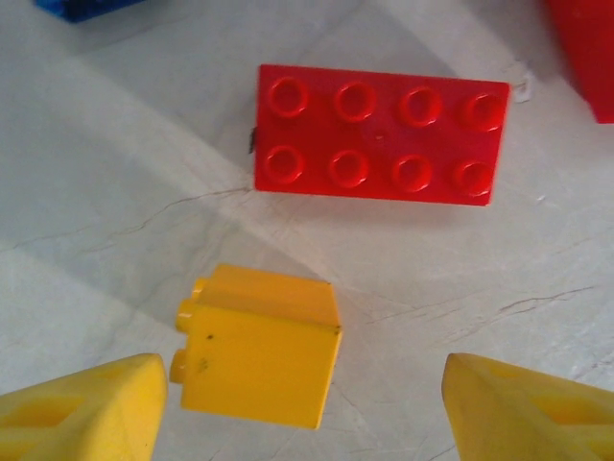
**Quick one: is the small yellow plastic brick under 2.4 centimetres wide?**
No.

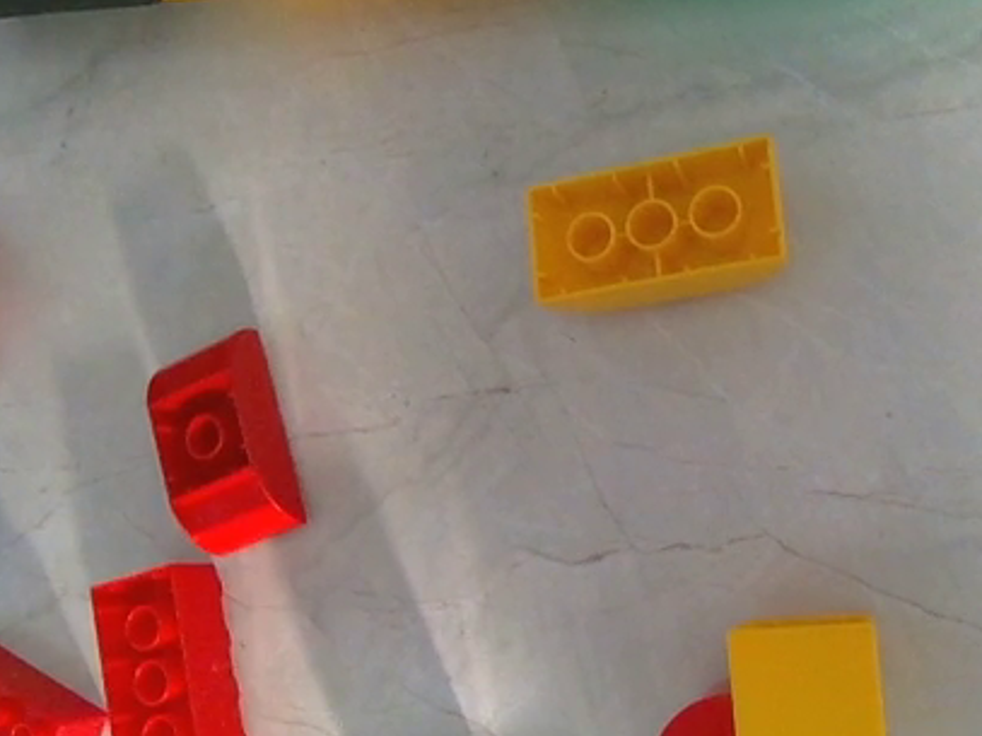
**Quick one: is the yellow oblong lego under 7.3 centimetres wide?**
Yes.

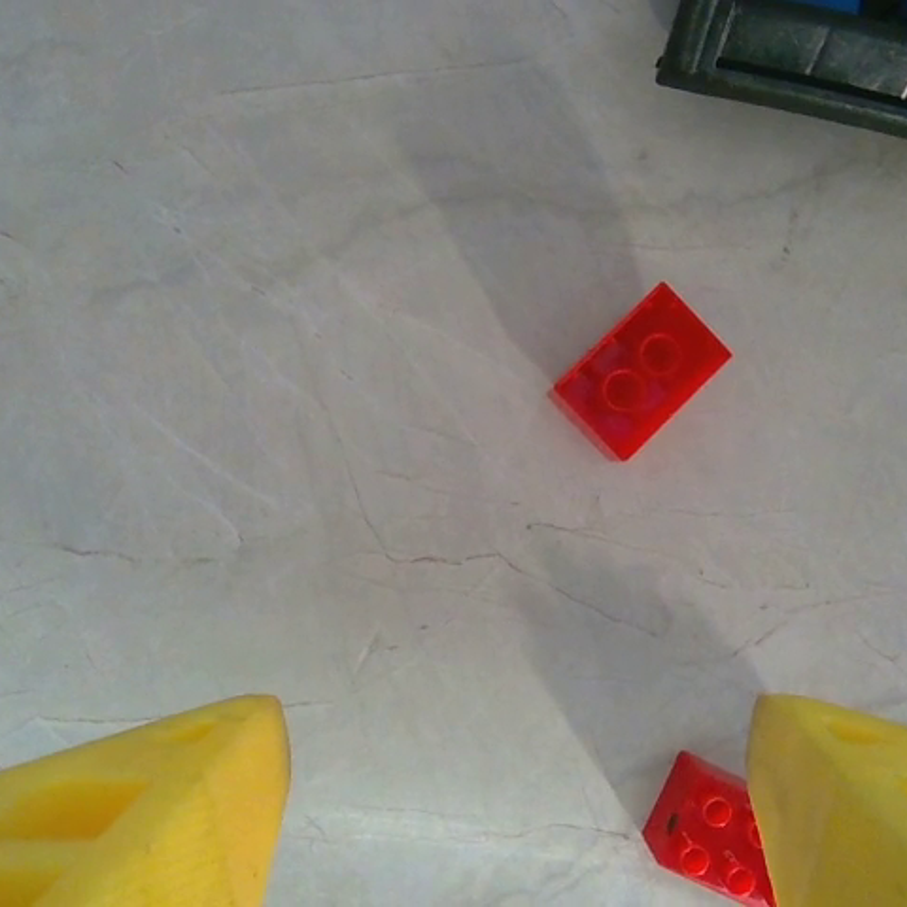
**Quick one: is the red lego under 1 centimetre wide?**
No.

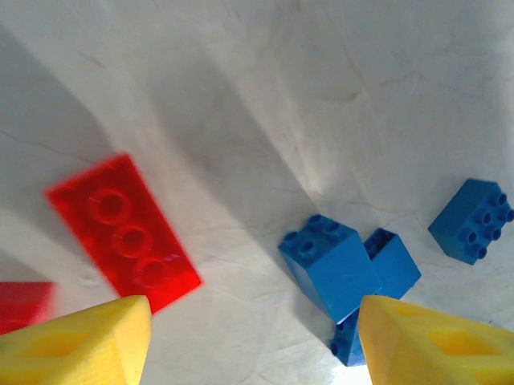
**Quick one: is the red brick under 2 centimetres wide?**
No.

